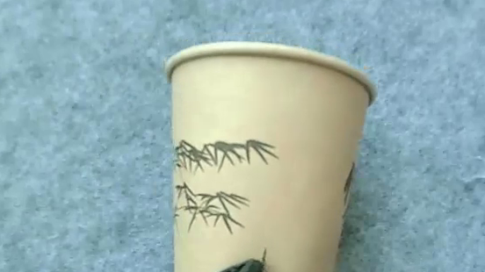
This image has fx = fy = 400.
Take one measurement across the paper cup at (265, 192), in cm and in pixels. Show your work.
Physical span ≈ 5.7 cm
Edges: (174, 171), (344, 211)
Apparent span = √((344 − 174)² + (211 − 171)²) = 175 px
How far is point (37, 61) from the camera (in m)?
0.157
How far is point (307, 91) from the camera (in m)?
0.113
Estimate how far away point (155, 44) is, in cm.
16.2
